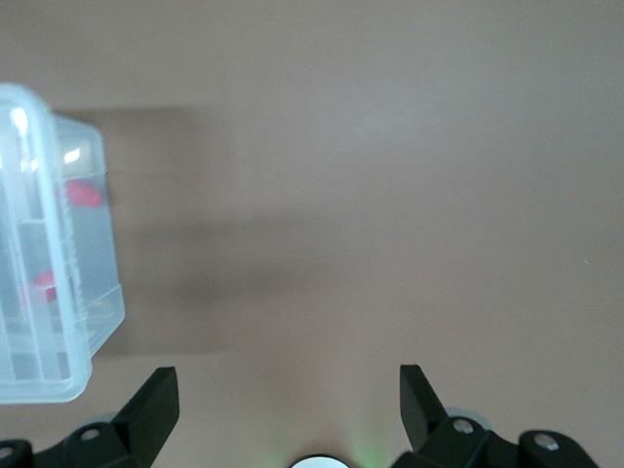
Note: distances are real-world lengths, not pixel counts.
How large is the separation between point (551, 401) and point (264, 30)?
0.794 metres

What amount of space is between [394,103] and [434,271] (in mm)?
278

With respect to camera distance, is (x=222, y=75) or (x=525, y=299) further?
(x=525, y=299)

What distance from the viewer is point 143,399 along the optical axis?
0.405ft

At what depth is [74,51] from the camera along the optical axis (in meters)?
0.571

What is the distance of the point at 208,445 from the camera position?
2.307 ft

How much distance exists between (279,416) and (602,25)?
0.816 metres

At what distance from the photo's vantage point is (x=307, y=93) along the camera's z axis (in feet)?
1.894

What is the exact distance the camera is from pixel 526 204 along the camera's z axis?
605mm

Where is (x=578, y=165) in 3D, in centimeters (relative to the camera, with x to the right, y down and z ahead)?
(41.8, -11.1, 59.1)

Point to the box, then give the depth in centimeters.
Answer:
[58,263], 44.6 centimeters

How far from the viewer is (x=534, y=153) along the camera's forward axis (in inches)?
23.18

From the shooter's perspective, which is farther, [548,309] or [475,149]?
[548,309]

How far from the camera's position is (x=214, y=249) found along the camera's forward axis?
628mm

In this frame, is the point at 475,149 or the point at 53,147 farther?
the point at 475,149

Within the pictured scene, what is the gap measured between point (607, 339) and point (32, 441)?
1.062 meters

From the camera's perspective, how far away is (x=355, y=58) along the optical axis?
0.566 m

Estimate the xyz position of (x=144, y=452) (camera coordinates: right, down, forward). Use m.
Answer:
(-0.055, 0.070, 0.121)
